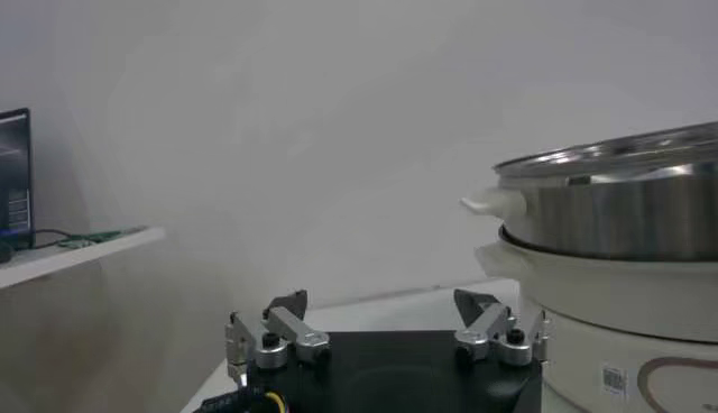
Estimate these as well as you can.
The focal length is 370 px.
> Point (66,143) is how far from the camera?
It's roughly 28.3 inches from the lens.
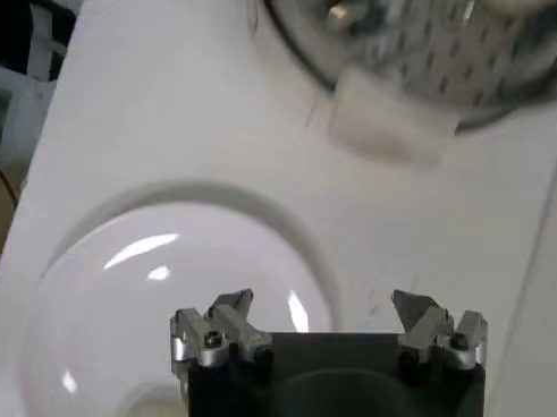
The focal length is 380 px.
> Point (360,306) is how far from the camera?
It's roughly 18.0 inches from the lens.
